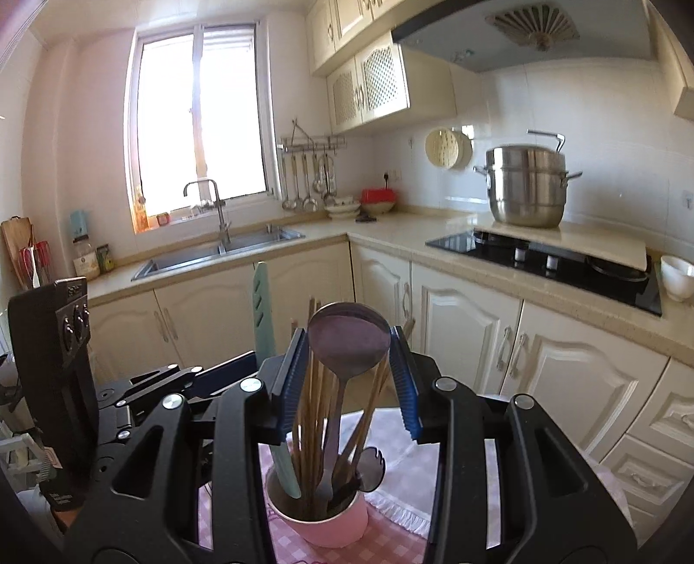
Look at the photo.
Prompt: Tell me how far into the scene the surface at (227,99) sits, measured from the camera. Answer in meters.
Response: 1.324 meters

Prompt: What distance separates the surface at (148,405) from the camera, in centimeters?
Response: 11.4 centimeters

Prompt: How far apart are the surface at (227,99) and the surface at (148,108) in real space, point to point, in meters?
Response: 0.538 meters

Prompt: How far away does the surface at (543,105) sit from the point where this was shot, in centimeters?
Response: 70.3 centimeters

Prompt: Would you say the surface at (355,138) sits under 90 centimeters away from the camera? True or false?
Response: false

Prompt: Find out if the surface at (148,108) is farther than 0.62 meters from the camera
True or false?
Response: true

